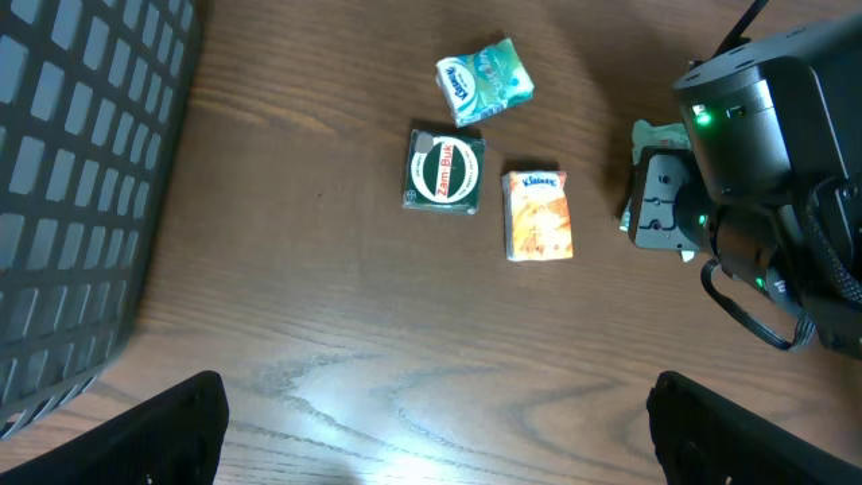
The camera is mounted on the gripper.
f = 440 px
- What is the Euclidean distance from the gripper fingertips to the pale green wipes packet in cm? Write numbers in words.
- Thirty-one centimetres
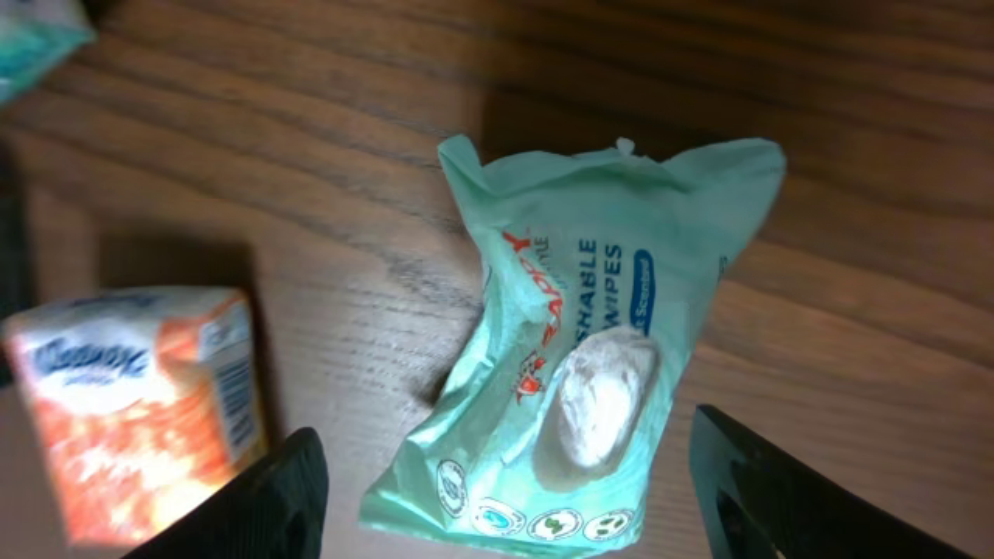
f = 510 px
- What is the Euclidean distance from the gripper fingertips to the mint wipes pack located at (612, 232) in cm? Write numbers in words.
- Five centimetres
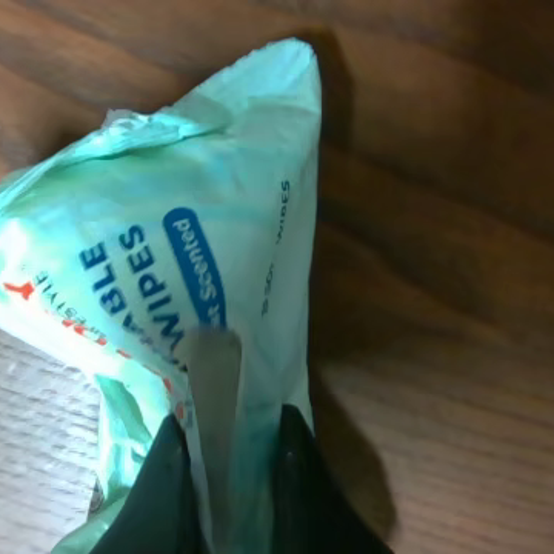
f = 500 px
- What is the Euclidean distance from the gripper fingertips to the mint wipes pack in cm? Write numbers in words.
- Five centimetres
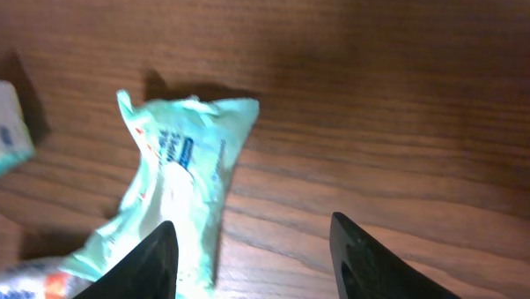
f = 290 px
- What is the Euclidean distance from the gripper fingertips to the teal wipes pack located at (189, 131) in cm? Write numbers in words.
- Seven centimetres
